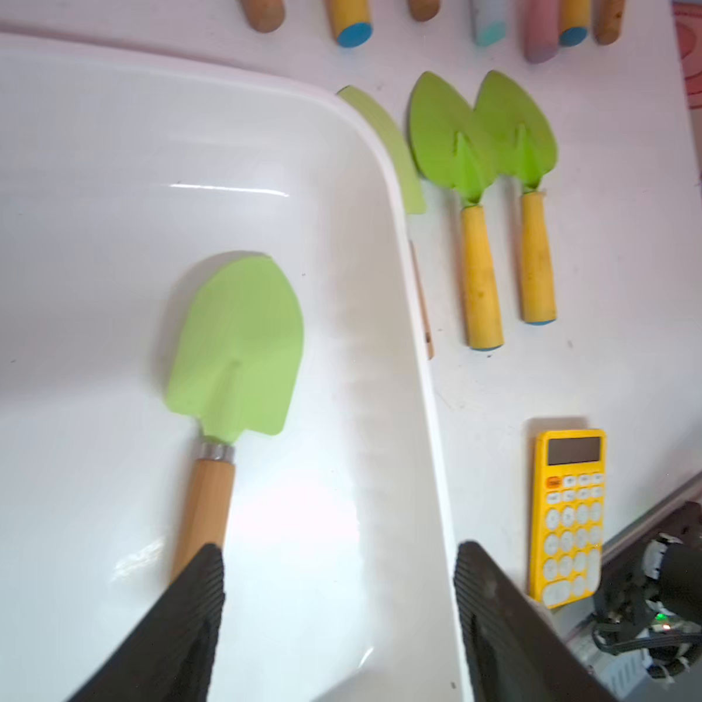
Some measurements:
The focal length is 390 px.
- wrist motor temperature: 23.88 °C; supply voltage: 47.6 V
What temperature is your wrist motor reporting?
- My wrist motor is reporting 23.88 °C.
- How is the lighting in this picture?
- Bright, with glare on the white bin.
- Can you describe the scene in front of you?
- A large white bin sits on a pale surface, with a green-bladed, wooden-handled trowel lying inside it. To the right of the bin are more green trowels, some with yellow handles, and a yellow calculator. The ends of several coloured handles show along the top edge, and some dark machinery with wires is at the lower right.
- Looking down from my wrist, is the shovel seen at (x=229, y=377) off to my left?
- Yep
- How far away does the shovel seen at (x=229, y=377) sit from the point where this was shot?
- 8.5 in
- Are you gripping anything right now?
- No, my gripper's fingers are open with nothing between them.
